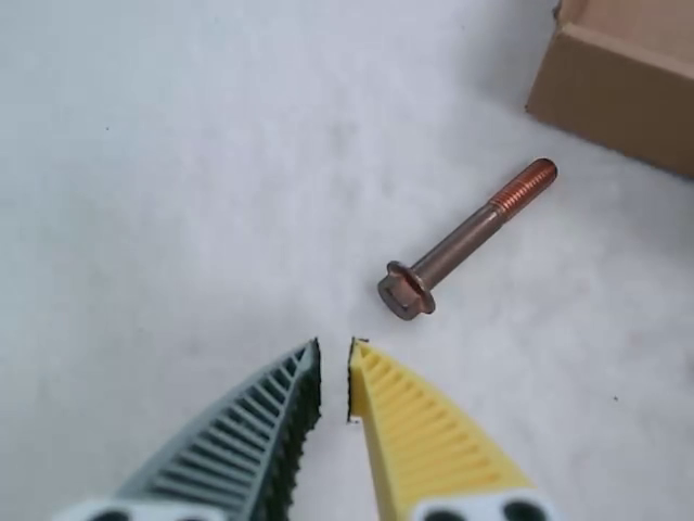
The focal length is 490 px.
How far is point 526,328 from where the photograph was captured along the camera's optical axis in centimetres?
15.3

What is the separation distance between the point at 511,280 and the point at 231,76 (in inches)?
5.01

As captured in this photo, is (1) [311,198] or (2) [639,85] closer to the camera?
(2) [639,85]

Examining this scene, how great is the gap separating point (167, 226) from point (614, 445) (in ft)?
0.516

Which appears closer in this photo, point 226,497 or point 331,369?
point 226,497

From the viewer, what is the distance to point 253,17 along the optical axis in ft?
0.640

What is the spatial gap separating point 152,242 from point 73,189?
0.124 ft

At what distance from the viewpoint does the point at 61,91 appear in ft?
0.624

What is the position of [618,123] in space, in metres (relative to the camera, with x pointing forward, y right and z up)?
(0.155, 0.085, 0.044)

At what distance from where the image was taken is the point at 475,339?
15.3 cm

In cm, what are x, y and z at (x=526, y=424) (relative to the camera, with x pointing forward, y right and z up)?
(14.5, 5.3, -4.8)

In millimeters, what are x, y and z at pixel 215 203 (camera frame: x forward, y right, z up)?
(173, -47, 21)

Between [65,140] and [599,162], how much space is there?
7.57 inches

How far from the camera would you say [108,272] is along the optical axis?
0.167 meters

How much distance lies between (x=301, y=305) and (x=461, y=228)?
5.7 centimetres

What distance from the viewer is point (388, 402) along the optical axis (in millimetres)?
102

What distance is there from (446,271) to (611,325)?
53 mm

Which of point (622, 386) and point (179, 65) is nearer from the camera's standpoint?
point (622, 386)

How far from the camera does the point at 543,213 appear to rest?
164 millimetres

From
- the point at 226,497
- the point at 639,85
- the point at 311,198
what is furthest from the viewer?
the point at 311,198

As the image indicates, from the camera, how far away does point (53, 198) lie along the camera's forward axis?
17.7cm

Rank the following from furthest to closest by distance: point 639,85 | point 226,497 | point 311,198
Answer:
1. point 311,198
2. point 639,85
3. point 226,497

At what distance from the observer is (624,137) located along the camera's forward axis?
160mm
